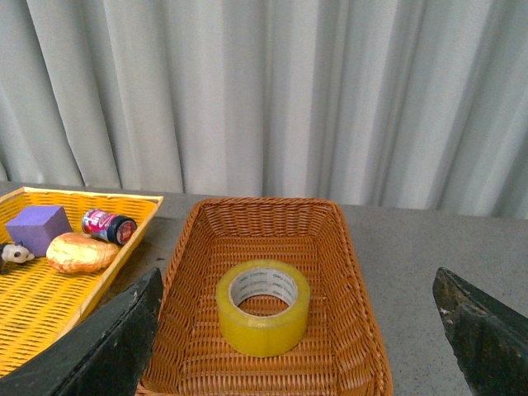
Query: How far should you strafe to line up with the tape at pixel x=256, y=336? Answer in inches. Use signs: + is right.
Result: -0.7
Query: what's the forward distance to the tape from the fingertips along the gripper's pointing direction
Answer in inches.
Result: 6.0
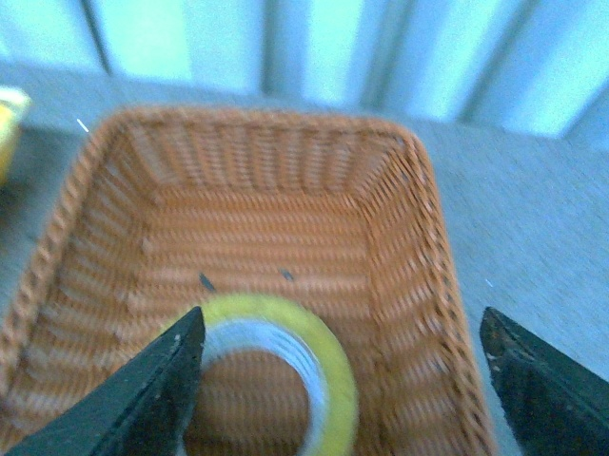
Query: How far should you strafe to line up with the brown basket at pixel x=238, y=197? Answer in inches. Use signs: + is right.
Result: -2.4
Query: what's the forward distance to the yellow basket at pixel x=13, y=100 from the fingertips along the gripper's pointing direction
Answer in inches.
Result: 9.9
